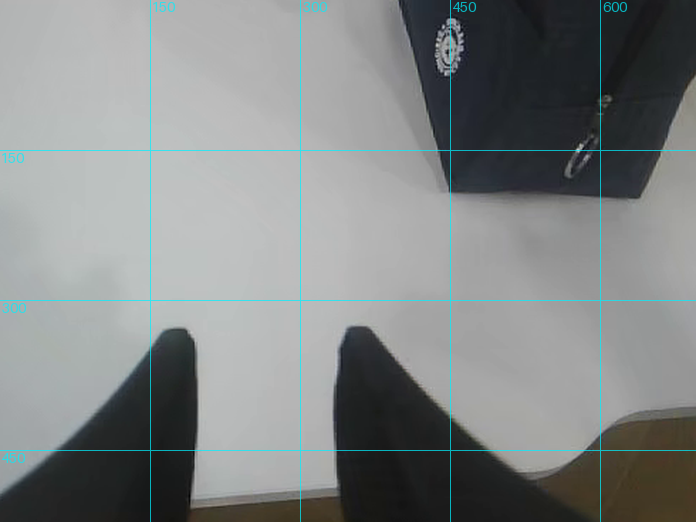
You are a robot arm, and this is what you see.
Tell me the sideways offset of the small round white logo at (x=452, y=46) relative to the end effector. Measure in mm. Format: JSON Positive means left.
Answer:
{"left_mm": -112}
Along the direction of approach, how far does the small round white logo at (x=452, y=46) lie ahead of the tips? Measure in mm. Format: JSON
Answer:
{"estimate_mm": 315}
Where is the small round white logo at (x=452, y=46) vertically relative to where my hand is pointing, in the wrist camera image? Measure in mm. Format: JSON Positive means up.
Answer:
{"up_mm": 10}
